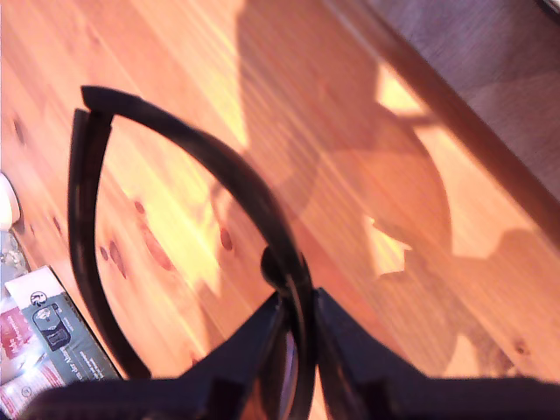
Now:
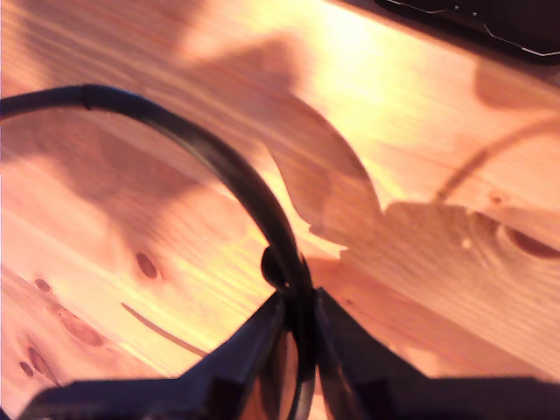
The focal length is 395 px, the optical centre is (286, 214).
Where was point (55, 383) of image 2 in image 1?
[123, 274]
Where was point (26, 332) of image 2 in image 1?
[114, 230]
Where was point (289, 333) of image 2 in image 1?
moved
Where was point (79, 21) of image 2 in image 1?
[243, 42]
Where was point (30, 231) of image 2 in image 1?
[143, 166]
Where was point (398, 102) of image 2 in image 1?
[479, 244]
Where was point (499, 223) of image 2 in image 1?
[516, 366]
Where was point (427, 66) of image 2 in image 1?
[516, 233]
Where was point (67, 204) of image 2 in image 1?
[181, 165]
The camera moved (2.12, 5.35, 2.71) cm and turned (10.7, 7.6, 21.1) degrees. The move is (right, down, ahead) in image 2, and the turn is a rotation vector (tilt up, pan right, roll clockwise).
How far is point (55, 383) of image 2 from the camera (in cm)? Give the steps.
Same point in image 1: (123, 274)
Lens distortion: small
With the camera's turn undone = (123, 274) rotated by (-10.7, -7.6, -21.1) degrees = (98, 431)
Shift in y = 431 - 383 = 48 px
Pixels from centre = 431 - 214 = 217 px
Depth = (focal length · move down - pixels from centre · move ahead) / shift = (395 · 5.35 - 217 · 2.71) / 48 = (2113.25 - 588.07) / 48 = 1525.18 / 48 = 31.8 cm
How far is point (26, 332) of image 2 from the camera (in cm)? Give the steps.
Same point in image 1: (114, 230)
Lens distortion: small
With the camera's turn undone = (114, 230) rotated by (-10.7, -7.6, -21.1) degrees = (74, 387)
Shift in y = 387 - 332 = 55 px
Pixels from centre = 387 - 214 = 173 px
Depth = (focal length · move down - pixels from centre · move ahead) / shift = (395 · 5.35 - 173 · 2.71) / 55 = (2113.25 - 468.83) / 55 = 1644.42 / 55 = 29.9 cm
